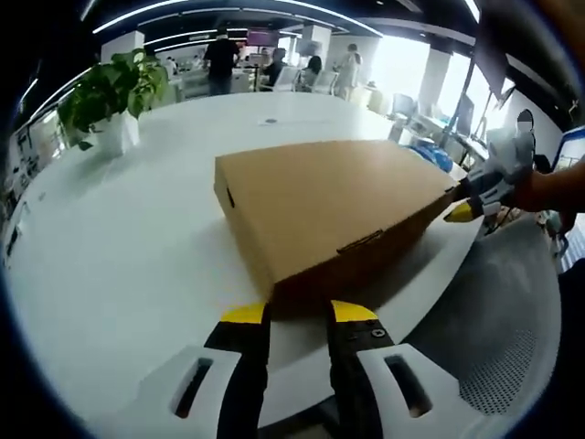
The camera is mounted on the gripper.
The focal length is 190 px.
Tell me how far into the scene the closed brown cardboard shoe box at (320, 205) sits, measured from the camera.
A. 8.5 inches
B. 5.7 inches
B. 5.7 inches
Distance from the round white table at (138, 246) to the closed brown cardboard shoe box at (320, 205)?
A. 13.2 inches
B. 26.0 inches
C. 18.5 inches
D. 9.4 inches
D. 9.4 inches
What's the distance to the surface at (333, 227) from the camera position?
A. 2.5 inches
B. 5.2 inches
B. 5.2 inches
